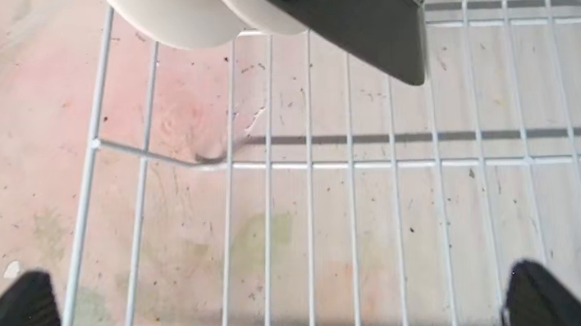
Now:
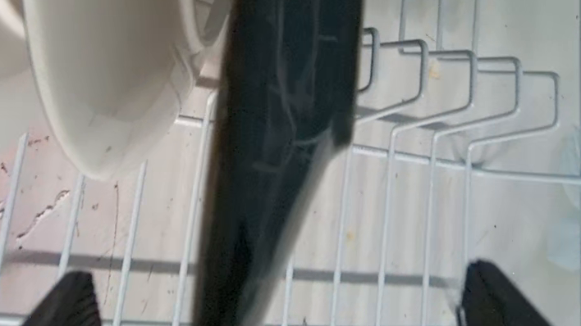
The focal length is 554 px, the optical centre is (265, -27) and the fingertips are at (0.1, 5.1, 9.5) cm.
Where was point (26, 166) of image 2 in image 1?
[241, 85]
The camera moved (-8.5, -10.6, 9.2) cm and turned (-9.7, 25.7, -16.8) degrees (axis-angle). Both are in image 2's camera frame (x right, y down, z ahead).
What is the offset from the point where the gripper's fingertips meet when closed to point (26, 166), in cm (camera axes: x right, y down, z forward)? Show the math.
Same point in image 1: (241, 85)
Lens distortion: small
Without the rotation = (241, 85) rotated by (9.7, -25.7, 16.8) degrees = (-48, -55)
Parallax in y = -55 - 166 = -221 px
Pixels from centre = -55 - (-27) = -28 px
Depth = (focal length * move down - pixels from centre * move ahead) / parallax = (554 * (-10.6) - (-28) * 9.2) / (-221) = (-5872.4 - (-257.6)) / (-221) = -5614.8 / (-221) = 25.4 cm
Right of the camera ~ -11.0 cm
Down from the camera ~ 8.3 cm
From the fingertips = (right, down, depth) - fingertips = (-11.0, 8.3, 25.4) - (0.1, 5.1, 9.5) = (-11.1, 3.2, 15.9) cm
If I closed now, would that point be between the fingertips? no
